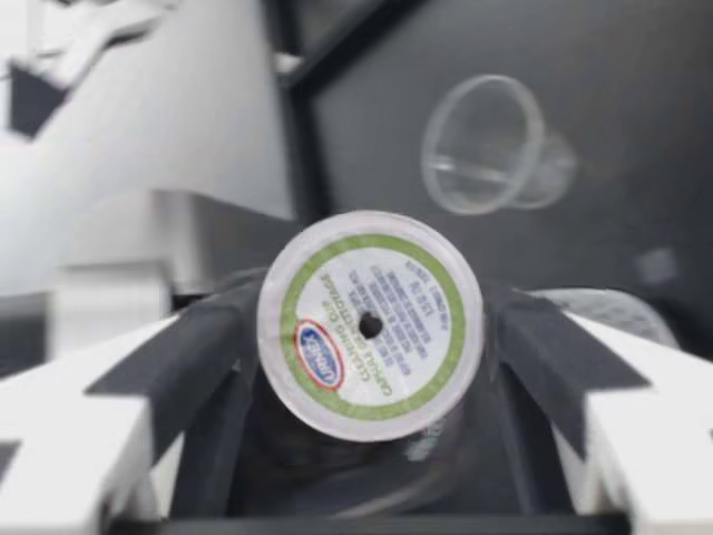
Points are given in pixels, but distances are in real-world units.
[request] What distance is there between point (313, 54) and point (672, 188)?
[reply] Roughly 394 mm.
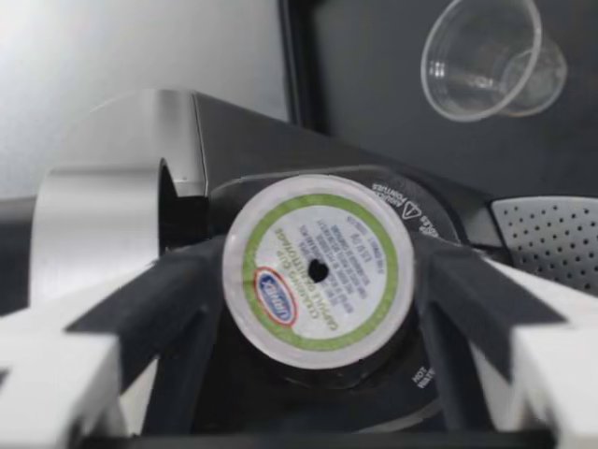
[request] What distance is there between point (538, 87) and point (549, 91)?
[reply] Roughly 10 mm.
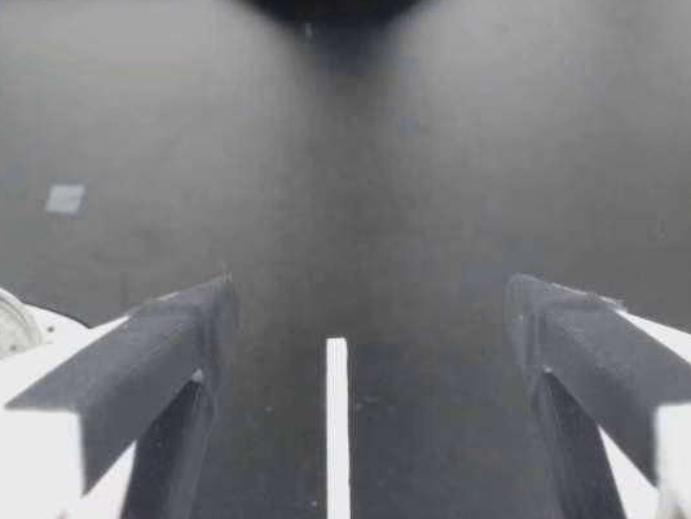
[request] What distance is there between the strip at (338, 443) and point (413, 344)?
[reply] Roughly 65 mm.
